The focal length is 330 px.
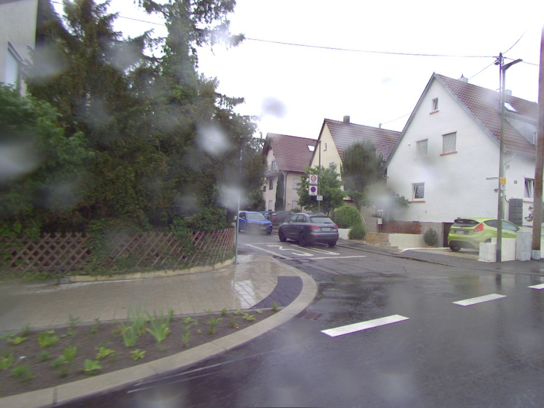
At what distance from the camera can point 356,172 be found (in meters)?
24.8

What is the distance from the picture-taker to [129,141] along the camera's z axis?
25.6 ft

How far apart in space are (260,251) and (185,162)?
177 inches

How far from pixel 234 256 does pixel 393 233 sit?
13.1m

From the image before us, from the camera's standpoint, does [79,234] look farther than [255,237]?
No

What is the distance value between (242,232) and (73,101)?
16.4m

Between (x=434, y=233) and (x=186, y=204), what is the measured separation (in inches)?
673

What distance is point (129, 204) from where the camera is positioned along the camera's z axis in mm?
6721

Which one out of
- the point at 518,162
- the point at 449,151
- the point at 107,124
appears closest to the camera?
the point at 107,124

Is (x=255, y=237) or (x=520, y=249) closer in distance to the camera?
(x=520, y=249)

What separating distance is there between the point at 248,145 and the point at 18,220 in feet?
16.0

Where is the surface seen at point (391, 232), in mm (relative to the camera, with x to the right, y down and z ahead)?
(7194, 1613, 19812)

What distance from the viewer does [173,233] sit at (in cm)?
740

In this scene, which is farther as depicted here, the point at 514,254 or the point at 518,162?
the point at 518,162

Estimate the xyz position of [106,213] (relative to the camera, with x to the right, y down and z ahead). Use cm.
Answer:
(-381, 21, 789)

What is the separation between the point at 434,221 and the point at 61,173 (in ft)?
64.6

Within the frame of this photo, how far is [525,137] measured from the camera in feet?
59.9

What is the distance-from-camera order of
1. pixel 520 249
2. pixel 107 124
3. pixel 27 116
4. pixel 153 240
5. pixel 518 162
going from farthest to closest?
pixel 518 162
pixel 520 249
pixel 153 240
pixel 107 124
pixel 27 116

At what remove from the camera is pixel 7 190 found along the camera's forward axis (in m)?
5.78

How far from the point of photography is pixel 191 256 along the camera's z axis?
770 cm

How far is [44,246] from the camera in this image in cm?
648

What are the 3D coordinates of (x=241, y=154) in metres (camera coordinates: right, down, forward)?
(-0.78, -1.24, 8.73)

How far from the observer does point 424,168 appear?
21065 mm
